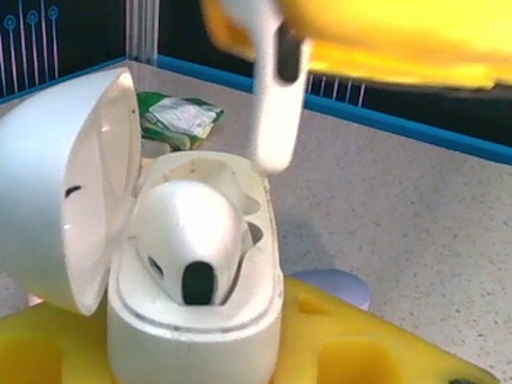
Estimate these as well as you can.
[request] What's the range from the camera to the white seated earbud @ x=191, y=232? Round it. Tell me briefly.
[reply] About 6 cm.
[request] Estimate depth: the lid @ x=58, y=163. Round it. Tell me briefly.
[reply] 6 cm.
